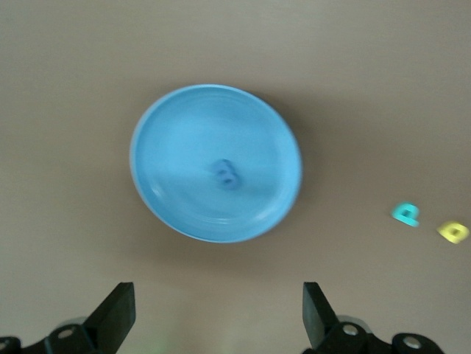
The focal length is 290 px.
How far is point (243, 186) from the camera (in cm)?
35.6
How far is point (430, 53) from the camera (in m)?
0.284
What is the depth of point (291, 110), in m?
0.320
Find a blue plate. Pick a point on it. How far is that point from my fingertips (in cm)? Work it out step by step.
Where the fingertips would meet: at (219, 288), depth ≈ 16.4 cm
Blue plate: at (216, 158), depth ≈ 34.5 cm
Forward = object depth − fingertip depth = 34.5 − 16.4 = 18.1 cm
Right of the fingertips ≈ -1.5 cm
Down from the fingertips ≈ -8.8 cm
Distance = √(forward² + right² + down²) = √(18.1² + (-1.5)² + (-8.8)²) = 20.2 cm
